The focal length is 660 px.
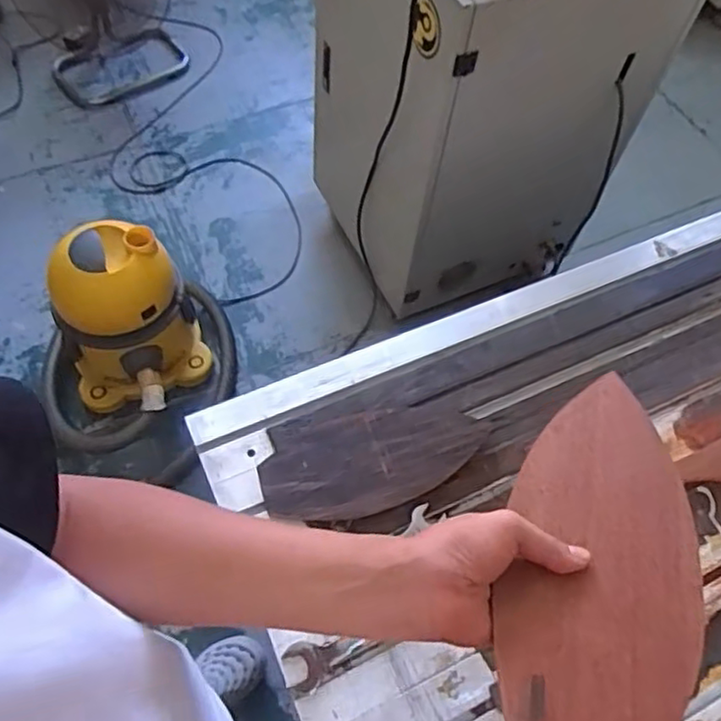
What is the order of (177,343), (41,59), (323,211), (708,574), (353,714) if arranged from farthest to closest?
(41,59) > (323,211) > (177,343) > (708,574) > (353,714)

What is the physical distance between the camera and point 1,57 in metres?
2.318

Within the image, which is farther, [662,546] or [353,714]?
[353,714]

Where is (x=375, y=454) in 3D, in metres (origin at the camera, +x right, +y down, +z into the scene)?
(0.018, 0.115, 0.810)

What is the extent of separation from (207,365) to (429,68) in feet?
3.004

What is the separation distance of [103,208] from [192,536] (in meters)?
1.851

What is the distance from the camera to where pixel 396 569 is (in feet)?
1.276

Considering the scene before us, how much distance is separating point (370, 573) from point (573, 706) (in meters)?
0.132

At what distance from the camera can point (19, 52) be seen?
2306 mm

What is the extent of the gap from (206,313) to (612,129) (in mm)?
1100

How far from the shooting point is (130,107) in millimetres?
2233

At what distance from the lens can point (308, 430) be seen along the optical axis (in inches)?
32.99

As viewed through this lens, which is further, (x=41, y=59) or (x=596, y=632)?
(x=41, y=59)

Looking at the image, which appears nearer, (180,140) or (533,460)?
(533,460)

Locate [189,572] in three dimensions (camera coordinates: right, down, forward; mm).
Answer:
(-104, 129, 401)

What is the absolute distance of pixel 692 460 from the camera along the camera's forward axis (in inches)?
33.39

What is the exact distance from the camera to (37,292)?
71.24 inches

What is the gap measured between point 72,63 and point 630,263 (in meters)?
2.111

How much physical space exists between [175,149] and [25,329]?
2.527ft

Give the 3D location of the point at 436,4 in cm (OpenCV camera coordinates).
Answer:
(12.5, -58.7, 109.1)

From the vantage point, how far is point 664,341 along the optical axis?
3.133ft

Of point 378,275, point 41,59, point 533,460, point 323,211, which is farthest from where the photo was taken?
point 41,59

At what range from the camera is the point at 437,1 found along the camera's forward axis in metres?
1.087
